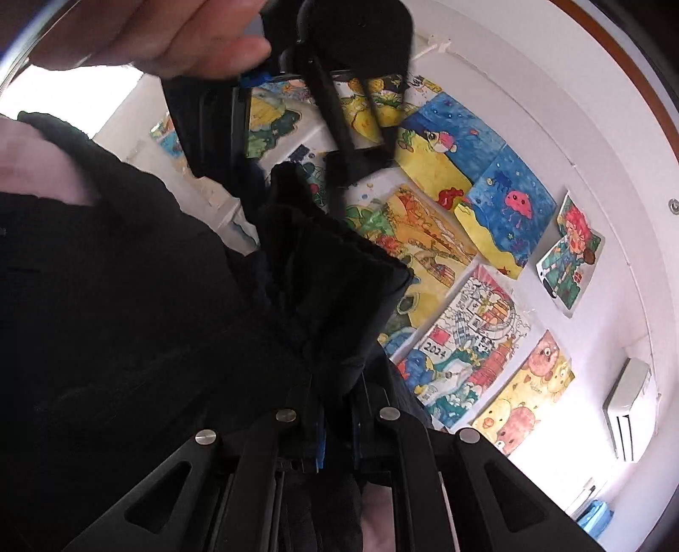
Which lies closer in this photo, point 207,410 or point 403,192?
point 207,410

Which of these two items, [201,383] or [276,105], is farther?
[276,105]

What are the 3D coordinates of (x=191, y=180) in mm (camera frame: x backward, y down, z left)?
(-586, -312, 395)

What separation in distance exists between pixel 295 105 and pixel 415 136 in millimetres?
330

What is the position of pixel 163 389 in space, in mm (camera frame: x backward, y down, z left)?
(-179, 83, 149)

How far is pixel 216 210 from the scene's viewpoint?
0.586 metres

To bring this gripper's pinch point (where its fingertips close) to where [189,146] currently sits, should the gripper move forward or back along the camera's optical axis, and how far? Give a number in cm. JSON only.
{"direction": "back", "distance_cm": 1.9}

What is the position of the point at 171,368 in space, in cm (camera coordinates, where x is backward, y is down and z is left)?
(-20.2, 7.0, 15.4)

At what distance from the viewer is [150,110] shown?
58.7 cm

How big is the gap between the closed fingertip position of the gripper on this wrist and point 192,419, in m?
0.152

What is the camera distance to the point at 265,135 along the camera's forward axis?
57.7 centimetres

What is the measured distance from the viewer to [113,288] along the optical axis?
201 millimetres

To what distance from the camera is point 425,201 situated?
569 millimetres

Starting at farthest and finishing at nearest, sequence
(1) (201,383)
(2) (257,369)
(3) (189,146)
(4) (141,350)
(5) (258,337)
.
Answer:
(5) (258,337) → (2) (257,369) → (1) (201,383) → (4) (141,350) → (3) (189,146)

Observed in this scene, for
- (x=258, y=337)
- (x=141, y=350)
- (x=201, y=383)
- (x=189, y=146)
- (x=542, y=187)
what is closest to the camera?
(x=189, y=146)

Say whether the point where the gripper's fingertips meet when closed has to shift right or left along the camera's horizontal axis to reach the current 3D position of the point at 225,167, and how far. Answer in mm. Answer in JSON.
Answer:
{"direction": "left", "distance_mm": 61}

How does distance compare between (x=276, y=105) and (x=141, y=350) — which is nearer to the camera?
(x=141, y=350)

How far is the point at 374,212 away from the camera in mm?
575

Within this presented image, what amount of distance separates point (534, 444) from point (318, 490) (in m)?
0.850

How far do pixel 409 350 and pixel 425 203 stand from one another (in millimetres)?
351

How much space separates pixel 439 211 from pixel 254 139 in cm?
50.9

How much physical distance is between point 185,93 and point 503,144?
0.804 m

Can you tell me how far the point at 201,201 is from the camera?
58.7cm

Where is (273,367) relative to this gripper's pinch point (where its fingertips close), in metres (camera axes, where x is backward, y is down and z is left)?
(-0.175, 0.053, 0.077)

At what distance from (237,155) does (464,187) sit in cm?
60.4

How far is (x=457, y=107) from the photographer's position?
551mm

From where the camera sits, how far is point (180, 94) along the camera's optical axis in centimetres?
8.9
